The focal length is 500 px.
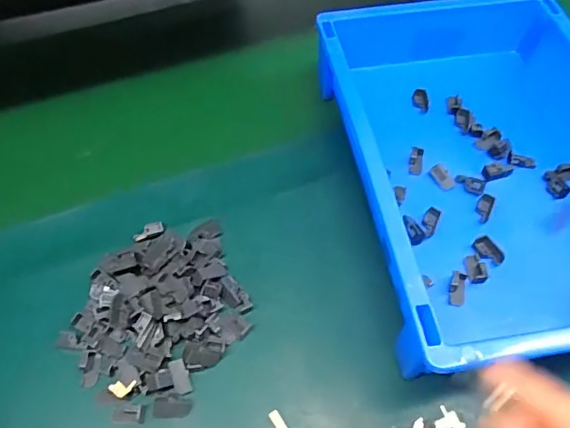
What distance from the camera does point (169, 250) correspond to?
34.9 centimetres

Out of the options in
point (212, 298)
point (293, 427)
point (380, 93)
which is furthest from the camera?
point (380, 93)

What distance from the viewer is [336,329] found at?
337 millimetres

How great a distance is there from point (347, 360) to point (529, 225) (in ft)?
0.587

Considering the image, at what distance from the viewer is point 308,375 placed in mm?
322

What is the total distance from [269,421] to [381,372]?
7.8cm

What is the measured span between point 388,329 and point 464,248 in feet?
0.273

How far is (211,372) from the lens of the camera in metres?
0.321

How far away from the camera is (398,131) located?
16.42 inches

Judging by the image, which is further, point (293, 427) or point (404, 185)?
point (404, 185)

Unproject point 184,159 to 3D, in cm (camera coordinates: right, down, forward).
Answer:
(-9.1, -5.0, 45.0)

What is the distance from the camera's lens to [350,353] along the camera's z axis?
12.95 inches

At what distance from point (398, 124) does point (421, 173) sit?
52 mm

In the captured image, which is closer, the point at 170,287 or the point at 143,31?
the point at 170,287

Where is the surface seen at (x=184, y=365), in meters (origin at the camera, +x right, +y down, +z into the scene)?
(-0.064, 0.096, 0.317)

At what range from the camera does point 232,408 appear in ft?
1.028

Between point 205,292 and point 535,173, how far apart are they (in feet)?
0.894

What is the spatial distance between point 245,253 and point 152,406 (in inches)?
4.72

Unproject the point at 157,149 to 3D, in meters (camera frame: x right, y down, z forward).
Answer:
(-0.114, -0.058, 0.447)

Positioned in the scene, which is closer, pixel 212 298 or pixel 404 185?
pixel 212 298

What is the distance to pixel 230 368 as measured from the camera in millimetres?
324

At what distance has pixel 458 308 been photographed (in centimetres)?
33.4

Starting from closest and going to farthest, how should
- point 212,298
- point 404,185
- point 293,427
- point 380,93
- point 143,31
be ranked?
point 293,427 → point 212,298 → point 404,185 → point 380,93 → point 143,31
